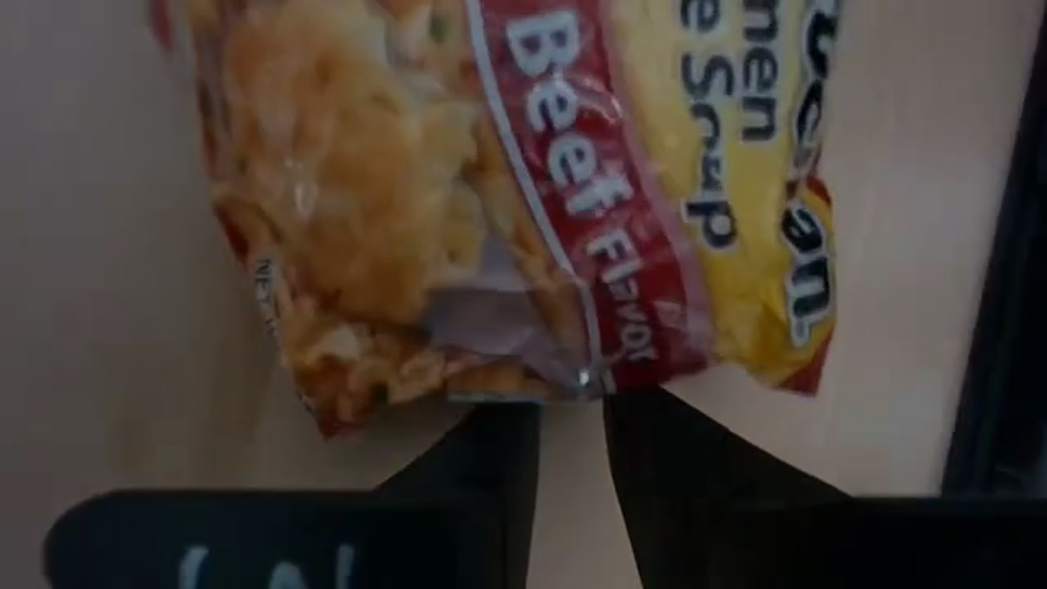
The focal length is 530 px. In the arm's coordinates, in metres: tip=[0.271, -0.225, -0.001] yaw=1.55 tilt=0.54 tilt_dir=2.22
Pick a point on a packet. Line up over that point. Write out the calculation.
Packet: at (521, 202)
Going straight down, the gripper lands at: (559, 385)
Error right in the image ≈ -0.030 m
Error up in the image ≈ 0.031 m
Image right, in the arm's axes = (cos(yaw), sin(yaw)) = (cos(1.55), sin(1.55)) = (0.021, 1.000)
Image up, in the arm's axes = (-sin(yaw), cos(yaw)) = (-1.000, 0.021)
Move = error right × image right + error up × image up = -0.030 × (0.021, 1.000) + 0.031 × (-1.000, 0.021) = (-0.032, -0.029) m
Target = tip + move = (0.271, -0.225) + (-0.032, -0.029) = (0.239, -0.254) m
Length of the move = √((-0.032)² + (-0.029)²) = 0.043 m
Lined up to begin with (within 0.02 m)? 0.043 ≥ 0.02, so no
